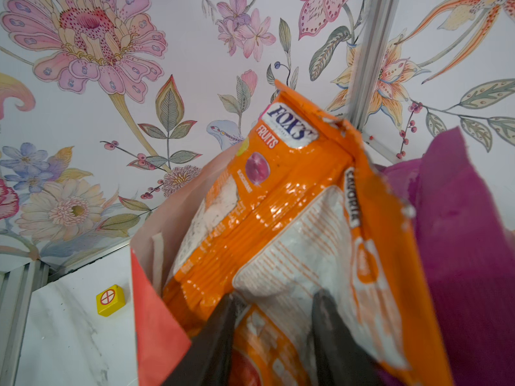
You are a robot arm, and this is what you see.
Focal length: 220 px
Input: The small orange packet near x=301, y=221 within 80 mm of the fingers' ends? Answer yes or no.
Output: Yes.
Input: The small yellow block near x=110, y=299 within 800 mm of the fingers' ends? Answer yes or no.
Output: Yes.
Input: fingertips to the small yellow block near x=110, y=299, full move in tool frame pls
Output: 245 mm to the left, 202 mm down, 155 mm forward.
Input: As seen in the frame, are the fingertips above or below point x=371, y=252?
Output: Below.
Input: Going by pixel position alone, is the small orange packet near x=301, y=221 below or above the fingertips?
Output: Above.
